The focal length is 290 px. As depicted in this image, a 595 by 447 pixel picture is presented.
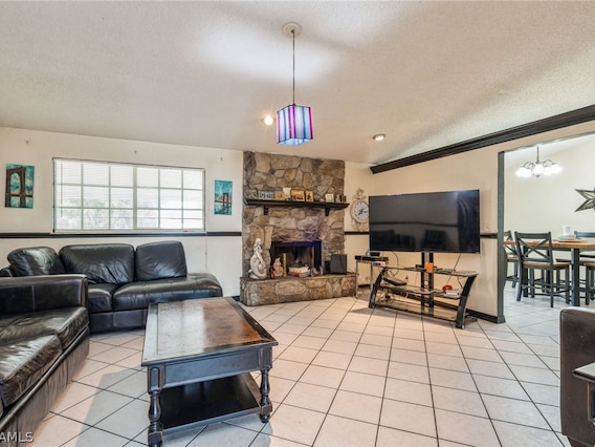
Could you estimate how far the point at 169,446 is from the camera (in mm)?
1483

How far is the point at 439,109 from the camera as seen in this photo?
3.18 metres

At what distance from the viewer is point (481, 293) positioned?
11.9 feet

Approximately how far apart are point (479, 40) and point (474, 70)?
41 centimetres

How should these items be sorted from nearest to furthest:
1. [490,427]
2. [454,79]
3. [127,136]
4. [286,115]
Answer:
[490,427] → [286,115] → [454,79] → [127,136]

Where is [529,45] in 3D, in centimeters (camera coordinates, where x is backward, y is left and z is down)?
(-212, -167, -128)

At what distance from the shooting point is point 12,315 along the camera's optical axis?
2.10 m

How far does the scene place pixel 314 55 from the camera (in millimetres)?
2230

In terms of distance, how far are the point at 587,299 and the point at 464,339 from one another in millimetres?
2629

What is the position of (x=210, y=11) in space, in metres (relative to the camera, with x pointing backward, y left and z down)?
(-1.80, 0.54, -1.32)

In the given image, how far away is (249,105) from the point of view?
3.05 metres

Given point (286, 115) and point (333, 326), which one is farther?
point (333, 326)

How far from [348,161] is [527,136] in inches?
101

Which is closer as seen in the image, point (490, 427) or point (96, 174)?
point (490, 427)

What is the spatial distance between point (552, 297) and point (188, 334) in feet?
16.0

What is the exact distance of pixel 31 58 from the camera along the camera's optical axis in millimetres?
2232

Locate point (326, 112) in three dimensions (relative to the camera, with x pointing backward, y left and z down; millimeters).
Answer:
(-3240, -317, -1227)

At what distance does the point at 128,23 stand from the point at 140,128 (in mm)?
1830

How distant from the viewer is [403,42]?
211 centimetres

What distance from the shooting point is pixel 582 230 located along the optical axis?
17.4 feet

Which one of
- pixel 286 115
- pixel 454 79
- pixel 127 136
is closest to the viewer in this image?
pixel 286 115

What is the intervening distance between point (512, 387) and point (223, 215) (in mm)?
3736

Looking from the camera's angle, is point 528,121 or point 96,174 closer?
point 528,121
